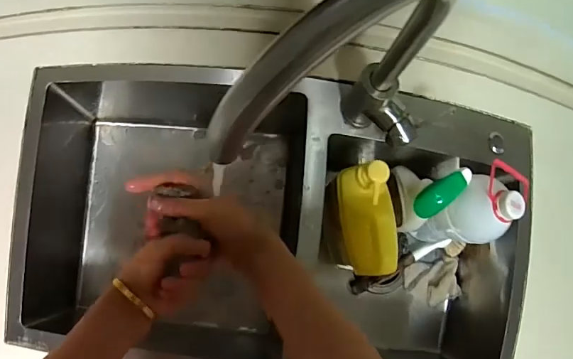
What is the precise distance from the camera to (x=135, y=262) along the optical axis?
0.39 metres

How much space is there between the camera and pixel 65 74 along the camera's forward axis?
57.0 cm

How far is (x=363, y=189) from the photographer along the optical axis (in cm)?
57.7

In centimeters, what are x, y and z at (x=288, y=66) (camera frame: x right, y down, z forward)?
(0.3, -5.4, 20.7)

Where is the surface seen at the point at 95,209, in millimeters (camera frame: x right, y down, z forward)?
(-348, 51, 749)

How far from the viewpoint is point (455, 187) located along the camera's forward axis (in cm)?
55.4

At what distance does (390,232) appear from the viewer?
0.57m

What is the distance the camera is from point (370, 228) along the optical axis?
1.857 ft

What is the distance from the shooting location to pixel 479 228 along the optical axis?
1.929 feet

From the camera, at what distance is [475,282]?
77.4cm

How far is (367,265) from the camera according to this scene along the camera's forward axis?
568mm
